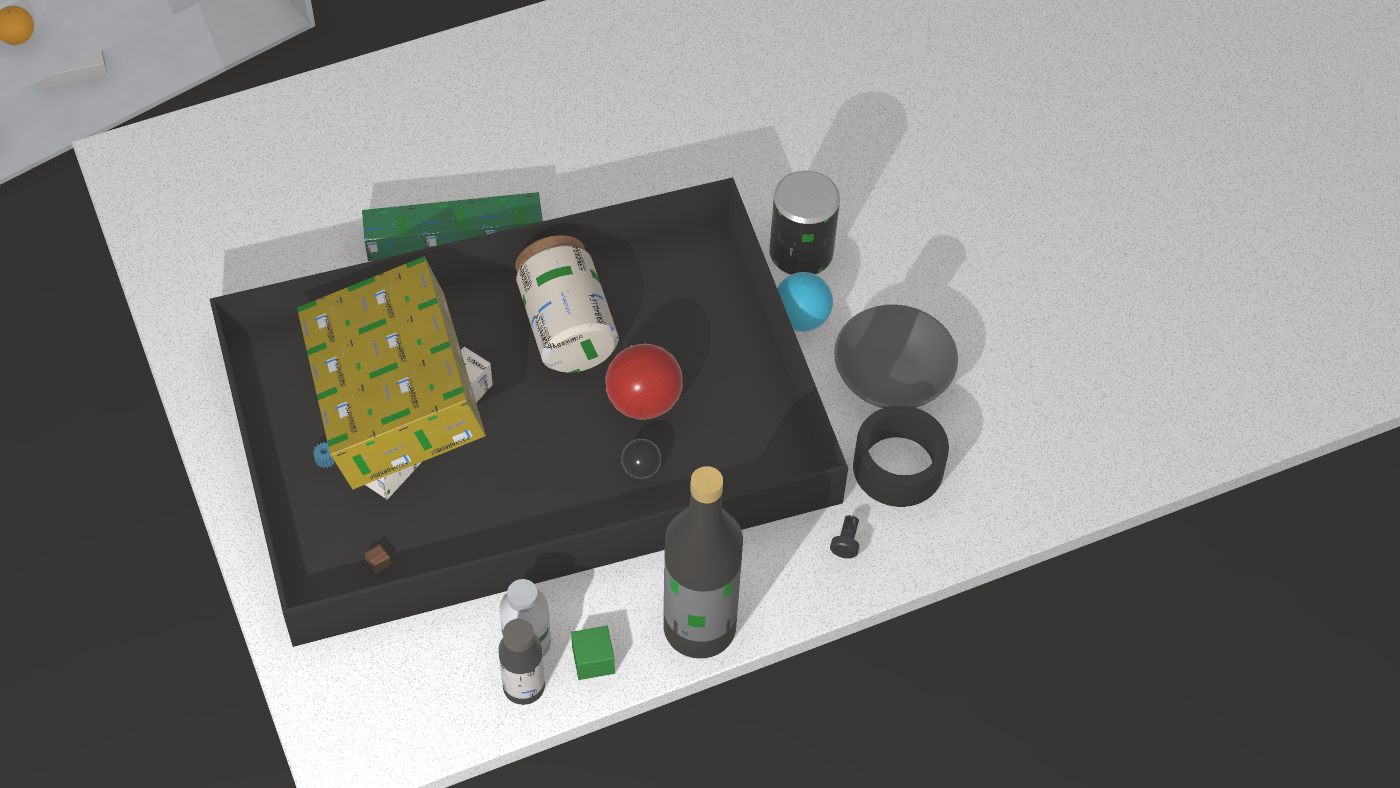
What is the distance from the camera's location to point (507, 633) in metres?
2.190

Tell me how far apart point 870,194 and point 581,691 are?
717mm

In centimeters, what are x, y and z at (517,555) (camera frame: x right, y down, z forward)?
(-18.6, 16.5, 229.4)

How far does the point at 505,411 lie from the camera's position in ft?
8.089

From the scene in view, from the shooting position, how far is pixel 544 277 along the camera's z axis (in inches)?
96.89

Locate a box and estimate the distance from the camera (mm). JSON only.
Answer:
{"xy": [389, 373], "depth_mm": 2344}

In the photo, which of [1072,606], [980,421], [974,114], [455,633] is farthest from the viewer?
[1072,606]

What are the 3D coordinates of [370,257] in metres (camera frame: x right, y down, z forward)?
(-0.377, -0.156, 2.567)

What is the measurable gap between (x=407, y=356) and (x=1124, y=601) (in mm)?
1382

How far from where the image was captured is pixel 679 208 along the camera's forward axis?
256.6cm

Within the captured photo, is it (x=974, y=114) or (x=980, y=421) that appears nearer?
(x=980, y=421)

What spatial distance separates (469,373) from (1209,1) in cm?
107.4

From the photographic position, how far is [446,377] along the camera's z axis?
2319 mm

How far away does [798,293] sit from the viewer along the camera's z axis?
8.149ft

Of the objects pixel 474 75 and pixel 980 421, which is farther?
pixel 474 75

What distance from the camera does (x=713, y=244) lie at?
2593mm

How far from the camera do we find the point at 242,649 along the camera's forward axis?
3.239 meters

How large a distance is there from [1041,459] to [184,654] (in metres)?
1.395
